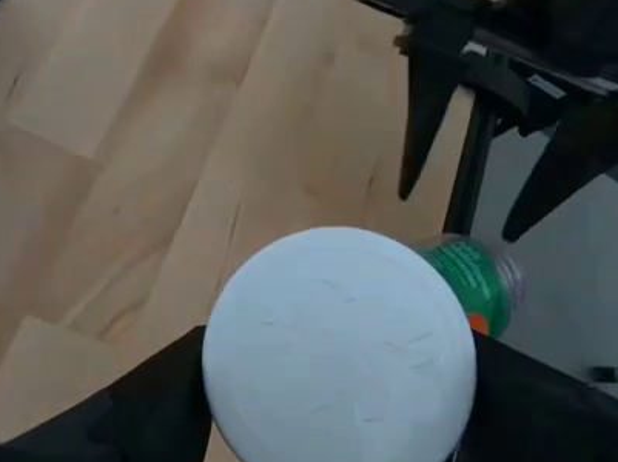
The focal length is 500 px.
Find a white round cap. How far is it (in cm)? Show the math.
Position in the image: (339, 367)
Edges: (215, 306), (471, 402)
Apparent size = √((471 - 215)² + (402 - 306)²) = 273 px
True size ≈ 4.8 cm
Depth = focal length × true size / apparent size = 500 × 4.8 / 273 = 8.8 cm
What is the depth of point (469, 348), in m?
0.089
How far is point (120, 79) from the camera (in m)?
0.258
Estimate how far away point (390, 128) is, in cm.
31.6
